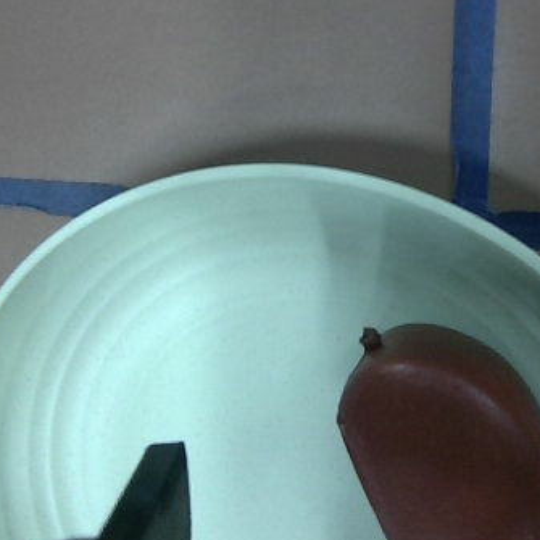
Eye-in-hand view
fingertips → the bun at (453, 450) = 0.4 inches
